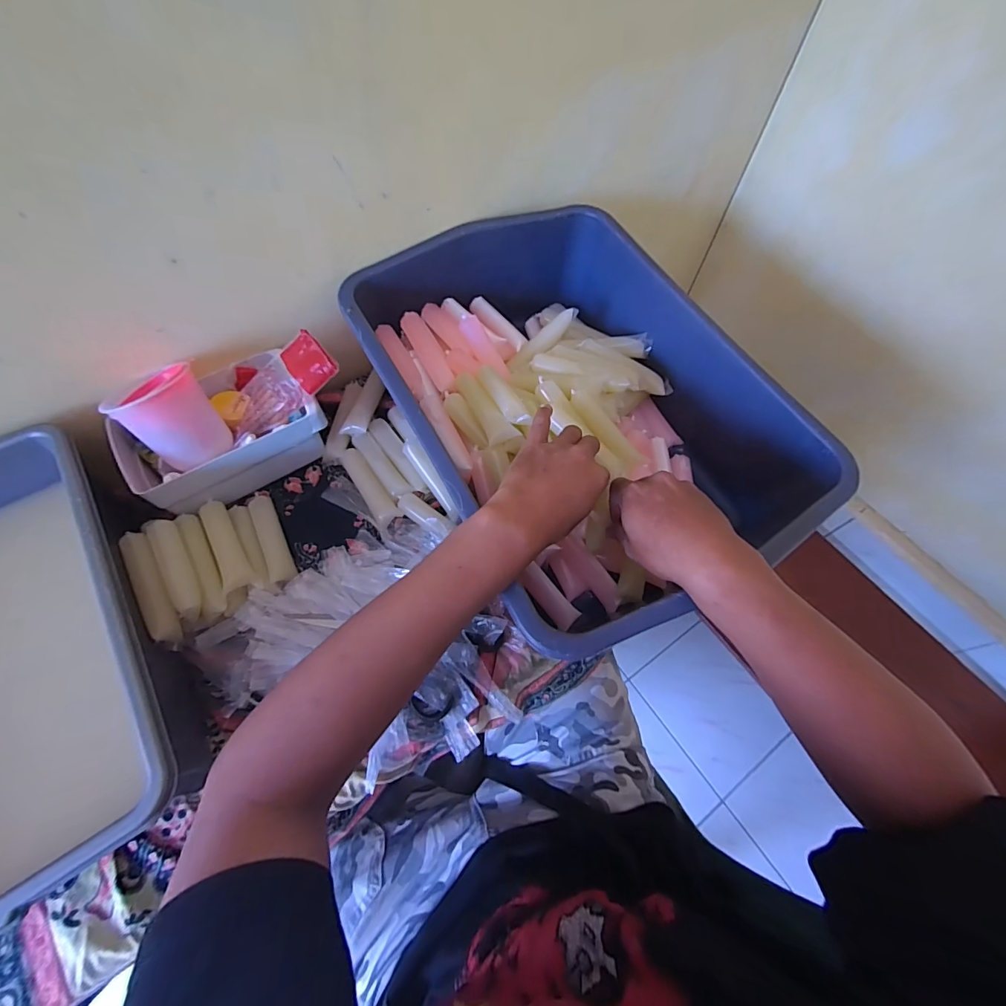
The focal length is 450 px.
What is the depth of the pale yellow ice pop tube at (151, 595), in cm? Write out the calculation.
Edges: (126, 533), (173, 645)
True size ≈ 11.7 cm
Size in pixels = √((173 - 126)² + (645 - 533)²) = 121 px
Depth = focal length · true size / size in pixels = 450 · 11.7 / 121 = 43.5 cm
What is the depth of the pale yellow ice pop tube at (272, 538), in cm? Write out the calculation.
Edges: (256, 494), (285, 582)
True size ≈ 10.4 cm
Size in pixels = √((285 - 256)² + (582 - 494)²) = 93 px
Depth = focal length · true size / size in pixels = 450 · 10.4 / 93 = 50.3 cm
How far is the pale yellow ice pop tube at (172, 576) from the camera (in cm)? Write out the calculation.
Edges: (157, 520), (196, 620)
True size ≈ 10.5 cm
Size in pixels = √((196 - 157)² + (620 - 520)²) = 107 px
Depth = focal length · true size / size in pixels = 450 · 10.5 / 107 = 44.2 cm
